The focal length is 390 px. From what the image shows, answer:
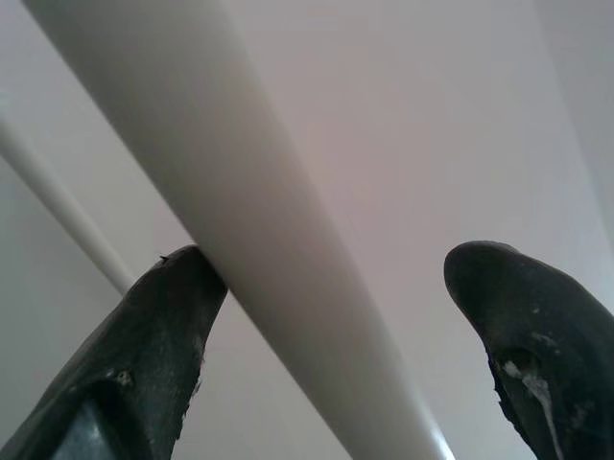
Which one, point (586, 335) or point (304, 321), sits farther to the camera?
point (304, 321)

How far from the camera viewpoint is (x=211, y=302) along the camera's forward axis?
0.08m

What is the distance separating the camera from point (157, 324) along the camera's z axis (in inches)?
2.64

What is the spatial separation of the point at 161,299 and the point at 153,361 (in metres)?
0.01

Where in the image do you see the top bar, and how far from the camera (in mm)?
(240, 220), 75 mm

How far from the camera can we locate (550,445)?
0.06 m

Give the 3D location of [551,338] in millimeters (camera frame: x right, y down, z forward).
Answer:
(39, 18, 62)

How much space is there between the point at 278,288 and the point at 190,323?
18 mm

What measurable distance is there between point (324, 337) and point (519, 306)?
0.127 ft

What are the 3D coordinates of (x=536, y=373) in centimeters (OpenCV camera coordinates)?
(3.9, 2.5, 6.6)

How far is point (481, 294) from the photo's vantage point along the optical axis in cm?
8.5

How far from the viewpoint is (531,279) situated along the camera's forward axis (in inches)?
2.75

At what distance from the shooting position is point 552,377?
0.204 feet

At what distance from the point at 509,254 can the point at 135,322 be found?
74 mm

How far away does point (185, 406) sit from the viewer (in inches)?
2.86

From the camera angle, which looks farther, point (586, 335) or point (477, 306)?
point (477, 306)

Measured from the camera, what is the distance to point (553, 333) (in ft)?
0.20
